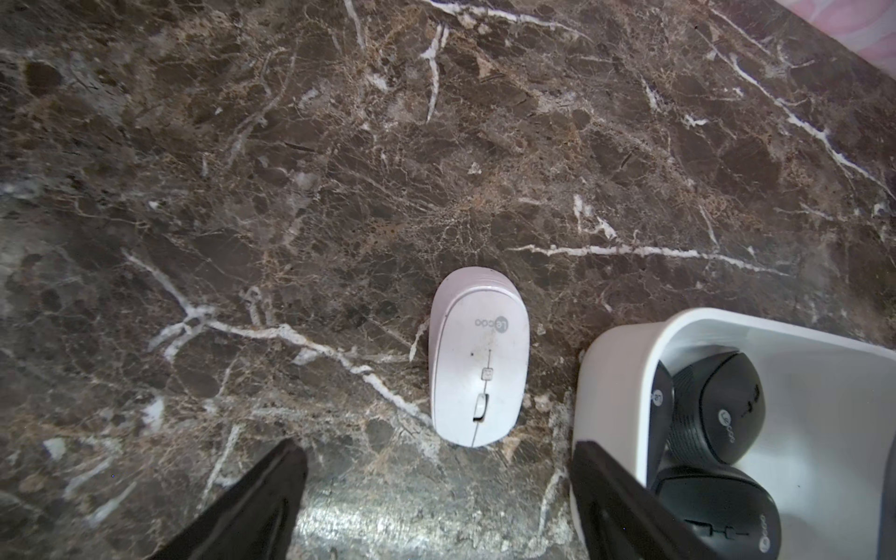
**Question:** Is the gripper more to the left than the black mouse near (x=720, y=397) is? Yes or no?
**Answer:** yes

**Question:** Checking alignment with the white mouse near (x=480, y=318): does the arm go left or right? Tell me briefly.
**Answer:** Should be right.

**Question:** The white mouse near (x=480, y=318): still ahead of the fingertips after they advance 18 cm in the direction they face? Yes or no?
**Answer:** no

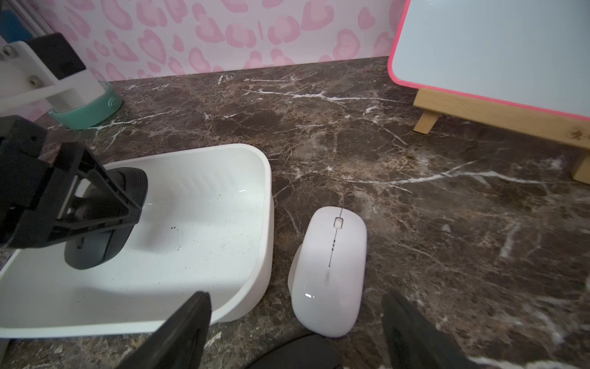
**Question:** Is the gripper more to the left than the mouse is? Yes or no?
**Answer:** yes

**Question:** Checking alignment with the whiteboard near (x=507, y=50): does the arm go left or right? Tell me briefly.
**Answer:** Should be right.

**Question:** The whiteboard: still ahead of the fingertips after they advance 10 cm in the direction they face? Yes or no?
**Answer:** yes

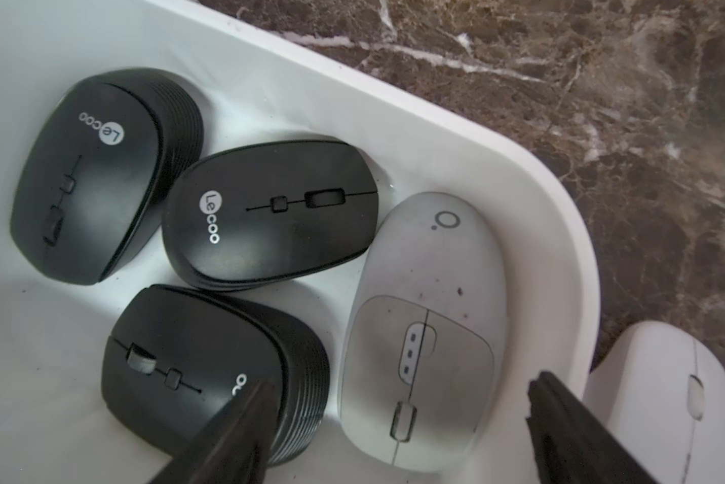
**Question:** Is the gripper more to the left than the black mice near (x=119, y=141) is? Yes or no?
**Answer:** no

**Question:** Checking alignment with the smooth white mouse near (x=659, y=396): does the arm go left or right? Tell me briefly.
**Answer:** Should be right.

**Question:** The slim mouse near (x=426, y=327): still ahead of the fingertips after they advance 4.7 cm in the direction they face? Yes or no?
**Answer:** no

